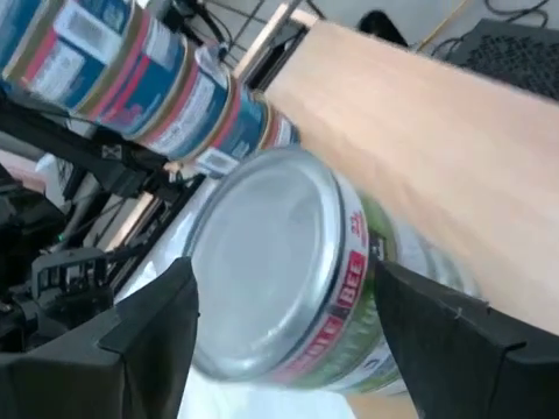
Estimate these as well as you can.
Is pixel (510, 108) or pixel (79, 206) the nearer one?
pixel (510, 108)
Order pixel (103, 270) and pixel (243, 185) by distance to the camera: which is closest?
pixel (243, 185)
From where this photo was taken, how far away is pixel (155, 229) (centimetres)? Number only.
75.5
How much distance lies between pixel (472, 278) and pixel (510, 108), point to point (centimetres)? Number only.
10.0
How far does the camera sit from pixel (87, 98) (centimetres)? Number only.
22.7
